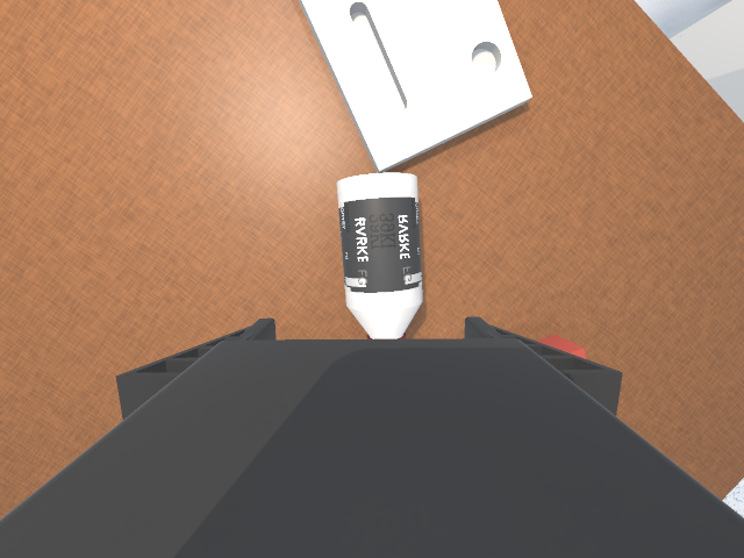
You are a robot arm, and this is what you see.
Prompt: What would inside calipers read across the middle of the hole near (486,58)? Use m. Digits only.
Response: 0.023

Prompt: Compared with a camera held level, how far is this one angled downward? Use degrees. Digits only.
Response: 81

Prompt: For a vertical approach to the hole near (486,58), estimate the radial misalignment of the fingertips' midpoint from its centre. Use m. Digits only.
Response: 0.197

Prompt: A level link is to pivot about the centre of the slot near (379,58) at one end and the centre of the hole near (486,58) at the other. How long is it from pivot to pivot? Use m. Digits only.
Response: 0.079

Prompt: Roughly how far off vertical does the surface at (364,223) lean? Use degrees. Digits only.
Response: 64

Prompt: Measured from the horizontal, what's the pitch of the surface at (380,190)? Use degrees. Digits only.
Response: 1

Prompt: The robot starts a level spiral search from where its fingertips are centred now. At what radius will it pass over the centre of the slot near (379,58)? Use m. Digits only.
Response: 0.171

